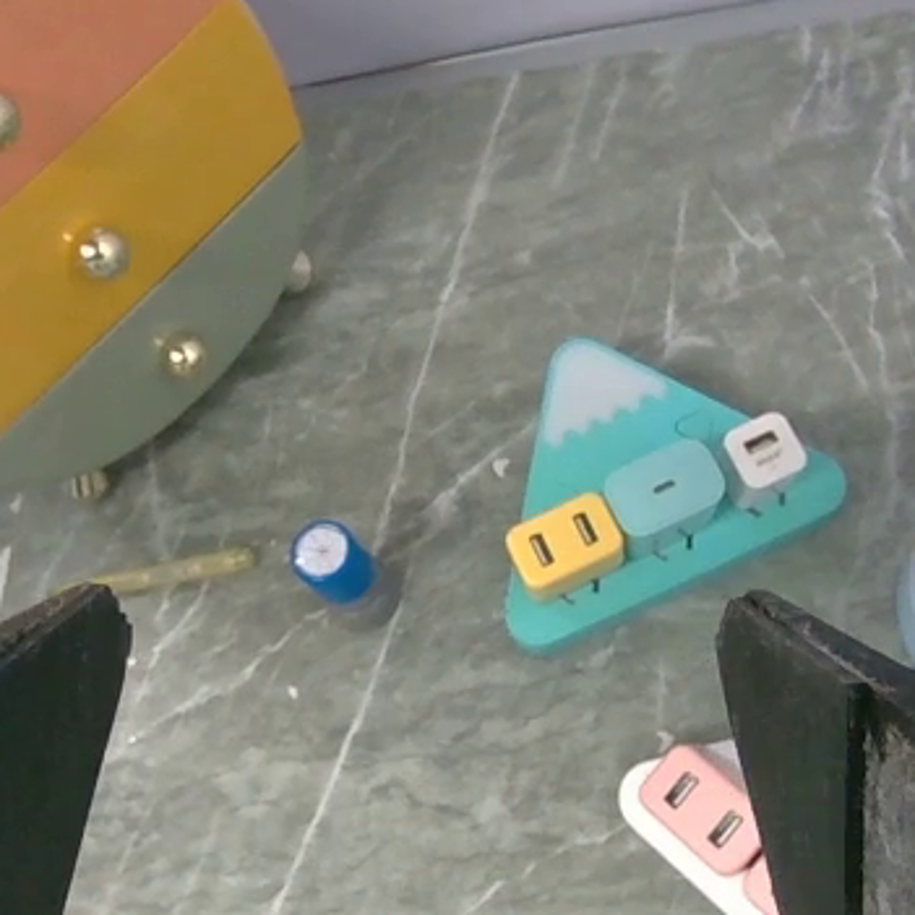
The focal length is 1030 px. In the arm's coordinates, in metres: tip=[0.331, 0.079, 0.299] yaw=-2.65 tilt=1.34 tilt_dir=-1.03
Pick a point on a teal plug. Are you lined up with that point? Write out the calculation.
Teal plug: pixel (666, 496)
Spot straight below the gripper: (617, 840)
Offset right in the image ~ 0.032 m
Offset up in the image ~ 0.113 m
Image right, in the arm's axes = (cos(yaw), sin(yaw)) = (cos(-2.65), sin(-2.65)) = (-0.882, -0.472)
Image up, in the arm's axes = (-sin(yaw), cos(yaw)) = (0.472, -0.882)
Move = offset right * image right + offset up * image up = 0.032 * (-0.882, -0.472) + 0.113 * (0.472, -0.882) = (0.025, -0.115) m
New position = tip + move = (0.331, 0.079) + (0.025, -0.115) = (0.356, -0.036) m
Distance to move = sqrt(0.025**2 + (-0.115)**2) = 0.118 m
Lined up (within 0.02 m)? 0.118 >= 0.02, so no
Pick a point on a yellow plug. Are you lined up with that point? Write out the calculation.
Yellow plug: pixel (566, 540)
Spot straight below the gripper: (617, 840)
Offset right in the image ~ -0.005 m
Offset up in the image ~ 0.097 m
Image right, in the arm's axes = (cos(yaw), sin(yaw)) = (cos(-2.65), sin(-2.65)) = (-0.882, -0.472)
Image up, in the arm's axes = (-sin(yaw), cos(yaw)) = (0.472, -0.882)
Move = offset right * image right + offset up * image up = -0.005 * (-0.882, -0.472) + 0.097 * (0.472, -0.882) = (0.050, -0.083) m
New position = tip + move = (0.331, 0.079) + (0.050, -0.083) = (0.381, -0.004) m
Distance to move = sqrt(0.050**2 + (-0.083)**2) = 0.097 m
Lined up (within 0.02 m)? 0.097 >= 0.02, so no
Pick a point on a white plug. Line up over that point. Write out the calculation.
White plug: pixel (765, 449)
Spot straight below the gripper: (617, 840)
Offset right in the image ~ 0.071 m
Offset up in the image ~ 0.132 m
Image right, in the arm's axes = (cos(yaw), sin(yaw)) = (cos(-2.65), sin(-2.65)) = (-0.882, -0.472)
Image up, in the arm's axes = (-sin(yaw), cos(yaw)) = (0.472, -0.882)
Move = offset right * image right + offset up * image up = 0.071 * (-0.882, -0.472) + 0.132 * (0.472, -0.882) = (0.000, -0.150) m
New position = tip + move = (0.331, 0.079) + (0.000, -0.150) = (0.331, -0.071) m
Distance to move = sqrt(0.000**2 + (-0.150)**2) = 0.150 m
Already lined up (within 0.02 m)? 0.150 >= 0.02, so no
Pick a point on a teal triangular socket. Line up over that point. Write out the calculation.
Teal triangular socket: pixel (595, 402)
Spot straight below the gripper: (617, 840)
Offset right in the image ~ 0.006 m, ignoring height (the point only appears left of the landing spot because of the viewpoint)
Offset up in the image ~ 0.173 m
Image right, in the arm's axes = (cos(yaw), sin(yaw)) = (cos(-2.65), sin(-2.65)) = (-0.882, -0.472)
Image up, in the arm's axes = (-sin(yaw), cos(yaw)) = (0.472, -0.882)
Move = offset right * image right + offset up * image up = 0.006 * (-0.882, -0.472) + 0.173 * (0.472, -0.882) = (0.076, -0.155) m
New position = tip + move = (0.331, 0.079) + (0.076, -0.155) = (0.407, -0.076) m
Distance to move = sqrt(0.076**2 + (-0.155)**2) = 0.173 m
Already lined up (within 0.02 m)? 0.173 >= 0.02, so no
